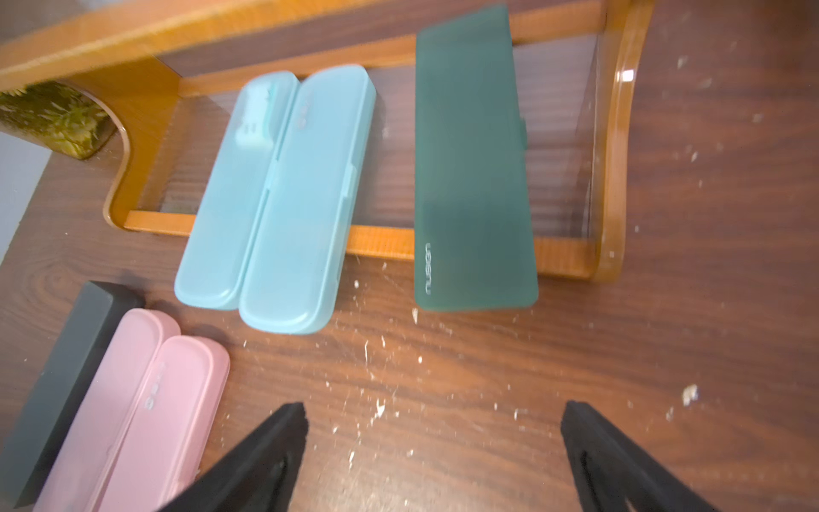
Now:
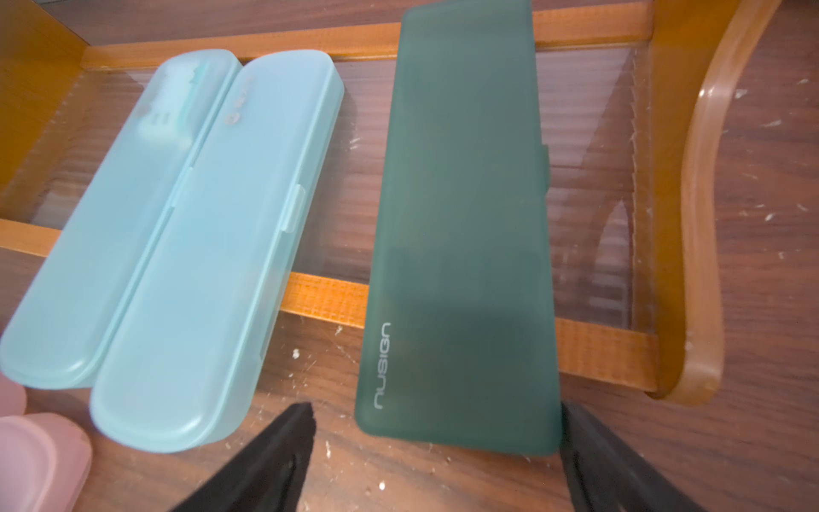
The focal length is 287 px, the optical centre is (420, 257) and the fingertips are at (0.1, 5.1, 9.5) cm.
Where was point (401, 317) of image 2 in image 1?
[437, 239]
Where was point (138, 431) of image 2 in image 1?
[270, 324]
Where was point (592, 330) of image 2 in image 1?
[552, 240]
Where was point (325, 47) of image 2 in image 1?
[359, 60]
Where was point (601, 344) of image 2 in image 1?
[557, 249]
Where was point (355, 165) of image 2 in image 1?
[387, 148]
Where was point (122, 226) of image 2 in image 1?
[237, 206]
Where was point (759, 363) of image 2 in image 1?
[677, 259]
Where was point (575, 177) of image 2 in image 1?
[552, 140]
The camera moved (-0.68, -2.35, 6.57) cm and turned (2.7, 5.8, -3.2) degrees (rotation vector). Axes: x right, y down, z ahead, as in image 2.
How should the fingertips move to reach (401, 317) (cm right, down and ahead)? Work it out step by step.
Match in image 1: (437, 239)
Lens distortion: small, but non-square pixels can throw off triangulation
Estimated depth ≈ 11.1 cm
Right of the camera = (x − centre x) × depth / focal length = (401 − 420) × 11.1 / 287 = -0.7 cm
Down from the camera = (y − centre y) × depth / focal length = (317 − 257) × 11.1 / 287 = 2.3 cm
Offset = (right, down, depth) − fingertips = (-0.7, 2.3, 11.1) − (0.1, 5.1, 9.5) = (-0.8, -2.8, 1.6) cm
Between the fingers? no
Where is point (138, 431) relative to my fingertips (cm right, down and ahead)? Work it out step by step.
Match in image 1: (270, 324)
Lens distortion: small
Without the rotation = (270, 324) rotated by (-2.7, -5.8, 3.2) degrees = (224, 333)
Shift in y = 333 − 431 = -98 px
Pixels from centre = 333 − 257 = 76 px
Depth = (focal length × move down − pixels from centre × move ahead) / shift = (287 × (-2.35) − 76 × 6.57) / (-98) = (-674.45 − 499.32) / (-98) = -1173.77 / (-98) = 12.0 cm
Right of the camera ≈ -11.9 cm
Down from the camera ≈ 6.9 cm
Offset = (right, down, depth) − fingertips = (-11.9, 6.9, 12.0) − (0.1, 5.1, 9.5) = (-12.0, 1.8, 2.5) cm
Between the fingers? no
